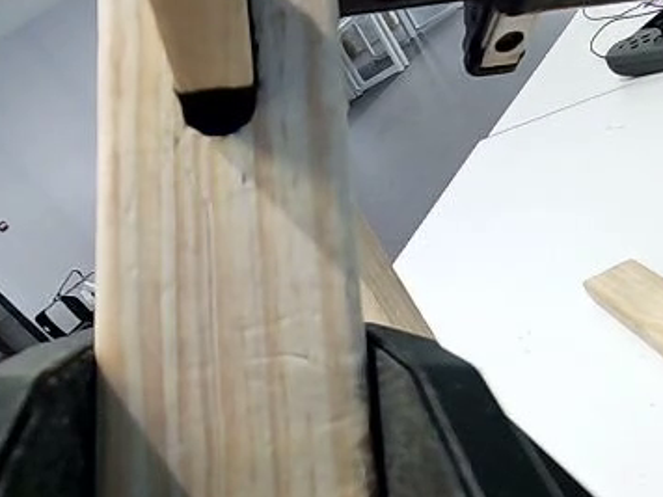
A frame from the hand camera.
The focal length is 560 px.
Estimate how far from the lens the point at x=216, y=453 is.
approx. 74 mm
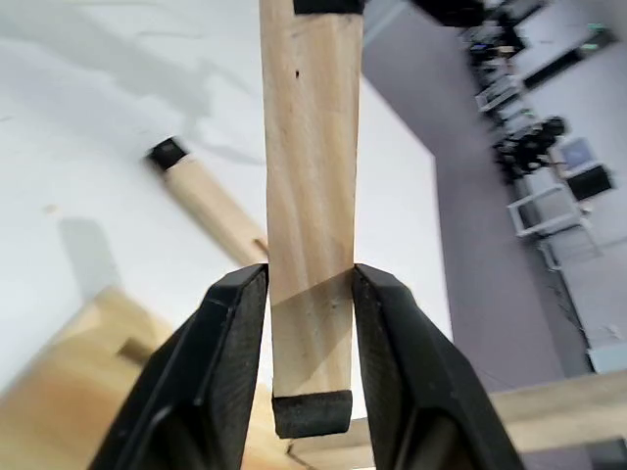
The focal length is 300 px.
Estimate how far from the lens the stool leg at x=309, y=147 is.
approx. 96 mm
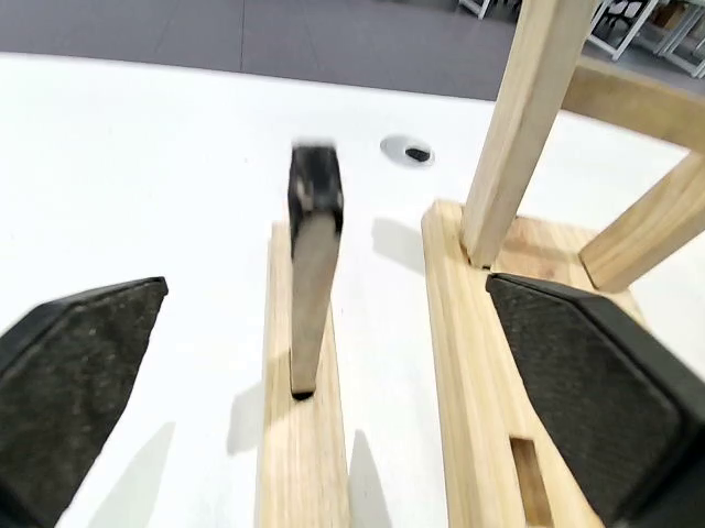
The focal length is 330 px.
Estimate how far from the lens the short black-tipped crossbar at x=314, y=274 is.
approx. 80 mm
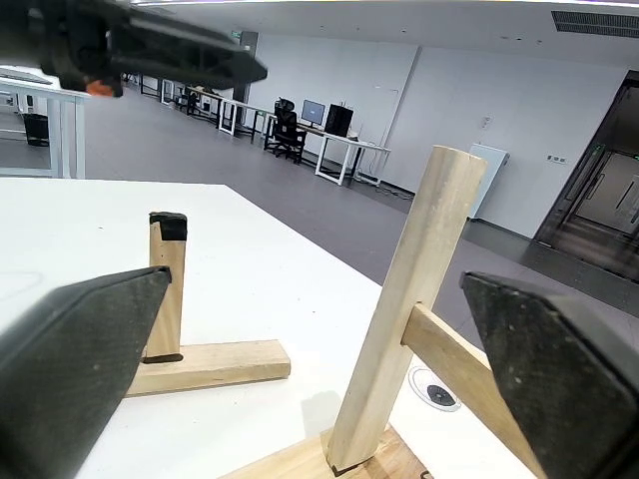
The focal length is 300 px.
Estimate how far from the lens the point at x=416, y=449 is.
approx. 256 mm
